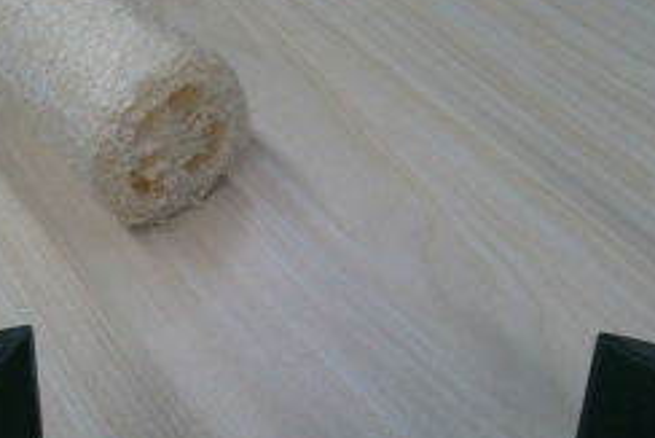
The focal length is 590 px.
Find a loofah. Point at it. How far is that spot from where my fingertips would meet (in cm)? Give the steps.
Where the fingertips would meet: at (294, 340), depth ≈ 11.2 cm
Loofah: at (111, 98), depth ≈ 13.4 cm
Forward = object depth - fingertip depth = 13.4 - 11.2 = 2.2 cm
Right of the fingertips ≈ -4.0 cm
Down from the fingertips ≈ -5.4 cm
Total distance = sqrt(forward^2 + right^2 + down^2) = sqrt(2.2^2 + (-4.0)^2 + (-5.4)^2) = 7.1 cm
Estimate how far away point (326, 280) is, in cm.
16.1
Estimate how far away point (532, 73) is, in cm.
20.2
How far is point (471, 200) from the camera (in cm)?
17.4
